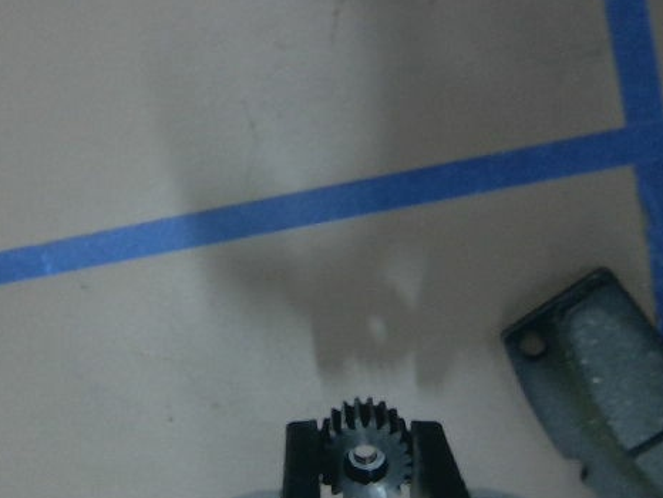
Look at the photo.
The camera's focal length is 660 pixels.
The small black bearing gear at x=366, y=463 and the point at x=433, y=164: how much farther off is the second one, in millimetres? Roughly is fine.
~25 mm

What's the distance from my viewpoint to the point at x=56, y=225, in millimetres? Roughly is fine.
~182 mm

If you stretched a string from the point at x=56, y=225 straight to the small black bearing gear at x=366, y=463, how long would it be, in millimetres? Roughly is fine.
~106 mm

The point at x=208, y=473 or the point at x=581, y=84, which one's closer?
The point at x=581, y=84

